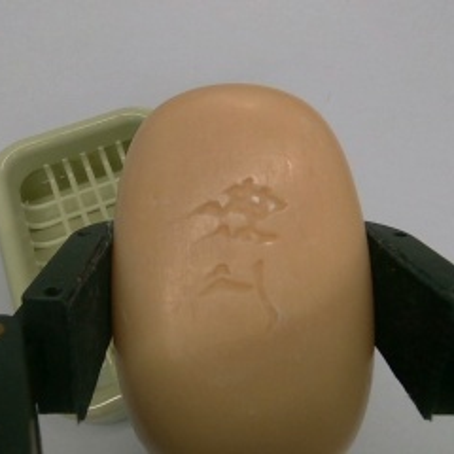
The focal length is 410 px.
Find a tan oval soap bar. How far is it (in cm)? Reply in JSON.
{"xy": [244, 320], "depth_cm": 7.2}
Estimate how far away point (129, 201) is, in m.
0.084
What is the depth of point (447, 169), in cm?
21.6
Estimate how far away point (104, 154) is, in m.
0.195
